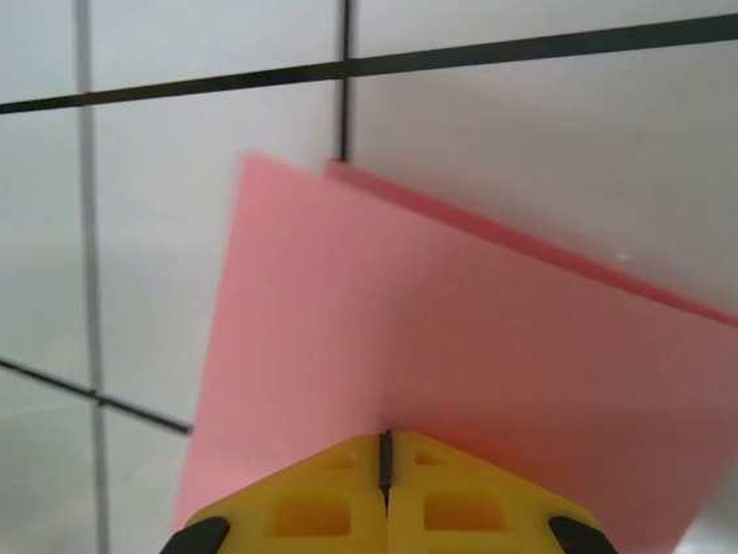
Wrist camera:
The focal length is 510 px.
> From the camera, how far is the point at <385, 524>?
~6.2 centimeters.
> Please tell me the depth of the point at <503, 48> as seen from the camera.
~9.7 centimeters.
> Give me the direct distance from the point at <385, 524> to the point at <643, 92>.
~8.0 centimeters.
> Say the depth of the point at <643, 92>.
~8.6 centimeters.
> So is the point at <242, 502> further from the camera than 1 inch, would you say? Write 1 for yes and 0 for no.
1
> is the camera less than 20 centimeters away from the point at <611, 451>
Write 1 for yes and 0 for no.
1
